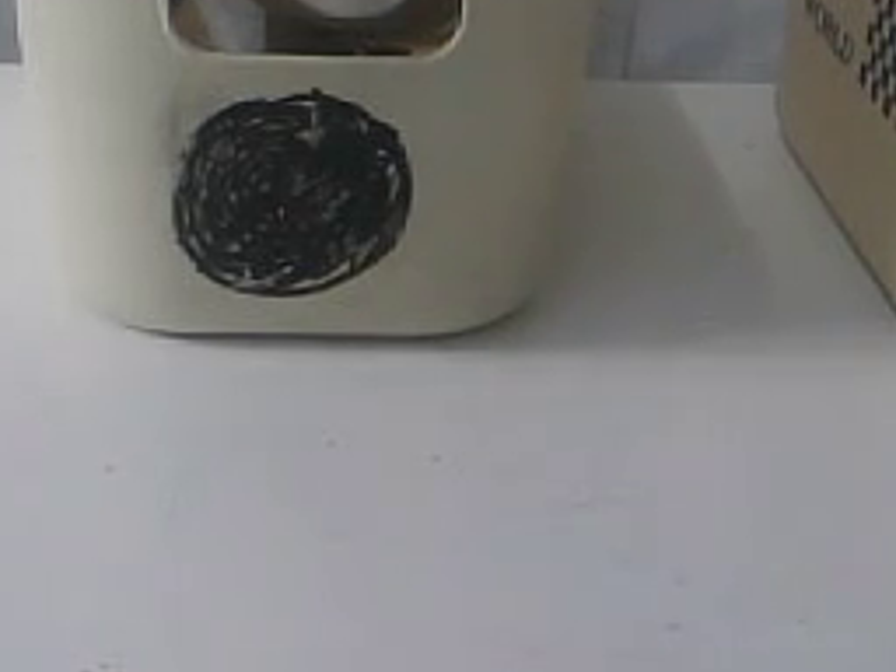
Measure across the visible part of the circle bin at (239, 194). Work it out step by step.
Physical span ≈ 15.5 cm
Edges: (22, 29), (589, 29)
Apparent span = 589 - 22 = 567 px
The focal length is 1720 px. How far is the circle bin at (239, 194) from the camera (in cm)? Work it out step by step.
Depth = focal length * physical span / apparent span = 1720 * 15.5 / 567 = 47.0 cm
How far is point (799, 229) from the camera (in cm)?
59.5
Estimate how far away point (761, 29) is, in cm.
77.6
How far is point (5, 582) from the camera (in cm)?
41.7
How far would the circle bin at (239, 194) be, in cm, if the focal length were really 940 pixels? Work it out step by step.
Depth = focal length * physical span / apparent span = 940 * 15.5 / 567 = 25.7 cm
